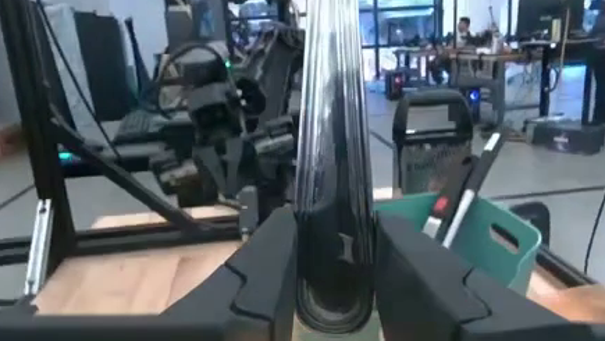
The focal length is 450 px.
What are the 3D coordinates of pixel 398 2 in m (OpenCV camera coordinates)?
(1.062, -1.864, 4.909)

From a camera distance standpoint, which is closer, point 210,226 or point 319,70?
point 319,70

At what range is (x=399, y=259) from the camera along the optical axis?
3.20 inches

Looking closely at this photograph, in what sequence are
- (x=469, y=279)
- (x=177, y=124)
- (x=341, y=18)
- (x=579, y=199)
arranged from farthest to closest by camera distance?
(x=579, y=199)
(x=177, y=124)
(x=341, y=18)
(x=469, y=279)

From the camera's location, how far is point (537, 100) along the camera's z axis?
14.440 feet

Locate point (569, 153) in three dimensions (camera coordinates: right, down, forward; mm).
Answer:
(2276, -144, 3825)

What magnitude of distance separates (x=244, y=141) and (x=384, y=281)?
0.46 meters

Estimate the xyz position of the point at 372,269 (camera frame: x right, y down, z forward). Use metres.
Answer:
(0.015, 0.022, 0.101)

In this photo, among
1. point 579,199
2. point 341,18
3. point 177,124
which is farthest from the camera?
point 579,199

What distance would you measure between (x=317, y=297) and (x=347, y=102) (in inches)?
1.68

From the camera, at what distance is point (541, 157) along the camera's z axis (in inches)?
149.82

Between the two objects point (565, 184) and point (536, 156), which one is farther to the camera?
point (536, 156)

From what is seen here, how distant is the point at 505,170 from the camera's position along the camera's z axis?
3568mm

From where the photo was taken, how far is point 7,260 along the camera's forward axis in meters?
0.75

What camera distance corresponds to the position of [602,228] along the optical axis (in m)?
2.52

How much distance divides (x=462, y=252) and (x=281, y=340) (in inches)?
23.04

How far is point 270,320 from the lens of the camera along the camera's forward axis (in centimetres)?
6.2

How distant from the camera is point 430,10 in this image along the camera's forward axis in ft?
16.13

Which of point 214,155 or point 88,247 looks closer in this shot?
point 214,155

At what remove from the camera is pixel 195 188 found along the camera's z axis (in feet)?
1.92

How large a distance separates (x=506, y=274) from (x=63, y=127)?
679 mm

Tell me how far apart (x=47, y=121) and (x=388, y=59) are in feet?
15.32

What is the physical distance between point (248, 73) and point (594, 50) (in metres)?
4.27
